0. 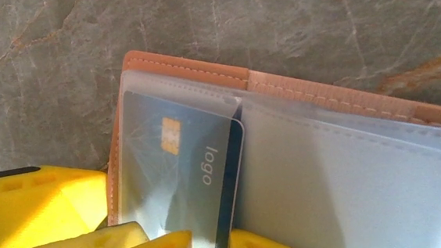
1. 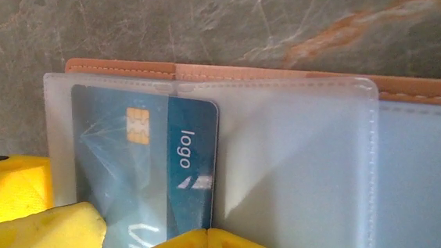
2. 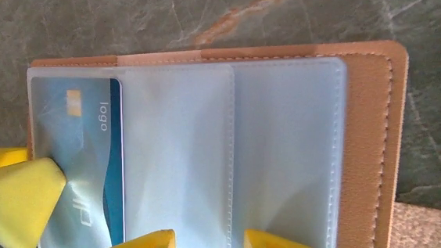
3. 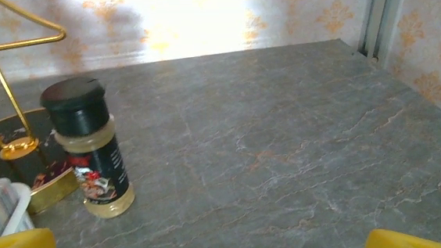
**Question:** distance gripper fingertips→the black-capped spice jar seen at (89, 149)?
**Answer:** 140 mm.

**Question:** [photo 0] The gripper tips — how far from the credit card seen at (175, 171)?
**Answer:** Distance is 26 mm.

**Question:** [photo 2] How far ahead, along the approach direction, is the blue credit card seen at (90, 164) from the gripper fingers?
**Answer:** Approximately 40 mm.

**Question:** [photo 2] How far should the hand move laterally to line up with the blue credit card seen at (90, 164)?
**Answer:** My estimate is 50 mm left.

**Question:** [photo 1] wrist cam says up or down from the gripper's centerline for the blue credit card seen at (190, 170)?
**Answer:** I'd say up.

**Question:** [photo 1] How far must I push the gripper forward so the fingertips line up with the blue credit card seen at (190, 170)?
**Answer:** Approximately 6 mm.

